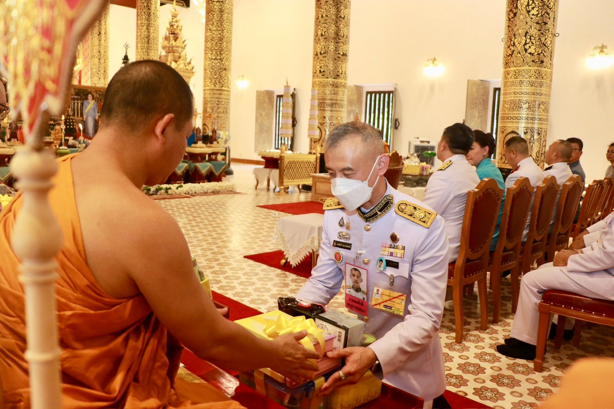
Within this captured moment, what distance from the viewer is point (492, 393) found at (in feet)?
10.0

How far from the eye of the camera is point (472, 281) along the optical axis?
402 centimetres

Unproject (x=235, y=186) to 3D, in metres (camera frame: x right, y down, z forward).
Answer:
(-1.80, -0.46, 12.70)

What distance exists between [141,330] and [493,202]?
3283 millimetres

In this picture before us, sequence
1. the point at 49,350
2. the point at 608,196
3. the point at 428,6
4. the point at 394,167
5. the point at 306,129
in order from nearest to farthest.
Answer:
the point at 49,350
the point at 608,196
the point at 394,167
the point at 428,6
the point at 306,129

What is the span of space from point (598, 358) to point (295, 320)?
953mm

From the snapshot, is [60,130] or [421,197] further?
[60,130]

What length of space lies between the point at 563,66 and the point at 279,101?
11156 mm

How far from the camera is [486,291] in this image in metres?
4.29

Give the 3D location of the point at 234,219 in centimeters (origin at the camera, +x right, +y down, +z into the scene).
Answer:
(-123, 25, 859)

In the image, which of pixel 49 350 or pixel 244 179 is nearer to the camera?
pixel 49 350

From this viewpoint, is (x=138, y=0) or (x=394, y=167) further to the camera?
(x=138, y=0)

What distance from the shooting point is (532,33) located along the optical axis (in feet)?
24.7

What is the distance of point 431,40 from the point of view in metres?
15.4

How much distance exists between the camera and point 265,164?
13.0 metres

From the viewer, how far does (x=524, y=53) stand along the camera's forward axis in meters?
7.60

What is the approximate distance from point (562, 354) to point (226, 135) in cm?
1138

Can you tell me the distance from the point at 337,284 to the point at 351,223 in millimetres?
294

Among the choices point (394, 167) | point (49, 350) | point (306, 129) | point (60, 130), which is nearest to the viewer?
point (49, 350)

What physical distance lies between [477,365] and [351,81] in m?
15.3

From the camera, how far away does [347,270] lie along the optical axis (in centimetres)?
215

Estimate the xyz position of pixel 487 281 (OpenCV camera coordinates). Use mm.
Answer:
(2027, 862, 5660)

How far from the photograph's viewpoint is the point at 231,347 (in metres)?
1.22
